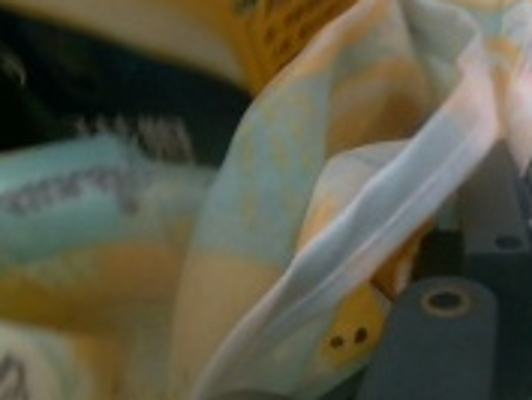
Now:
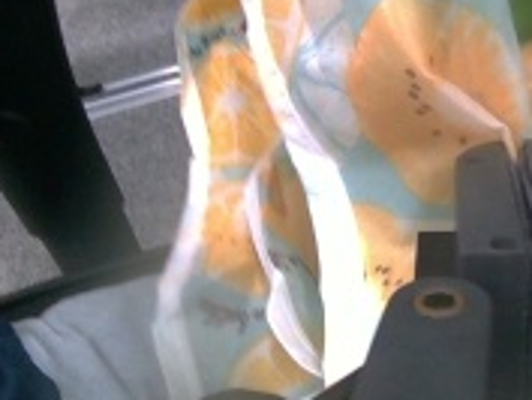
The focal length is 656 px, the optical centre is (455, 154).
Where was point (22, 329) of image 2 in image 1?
out of view
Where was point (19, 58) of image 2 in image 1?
out of view
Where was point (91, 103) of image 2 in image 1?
out of view
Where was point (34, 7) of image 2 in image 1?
out of view
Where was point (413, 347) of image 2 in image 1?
on the gripper
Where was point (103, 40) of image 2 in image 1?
out of view
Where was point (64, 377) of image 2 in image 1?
out of view
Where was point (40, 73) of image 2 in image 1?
out of view
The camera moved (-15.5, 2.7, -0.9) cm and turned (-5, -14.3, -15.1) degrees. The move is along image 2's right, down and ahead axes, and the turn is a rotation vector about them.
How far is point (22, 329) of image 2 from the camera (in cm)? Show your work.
Match in image 1: out of view, so can't triangulate
Depth by eye ≈ 30.4 cm
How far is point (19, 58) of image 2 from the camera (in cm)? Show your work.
Match in image 1: out of view, so can't triangulate
Depth by eye ≈ 33.8 cm
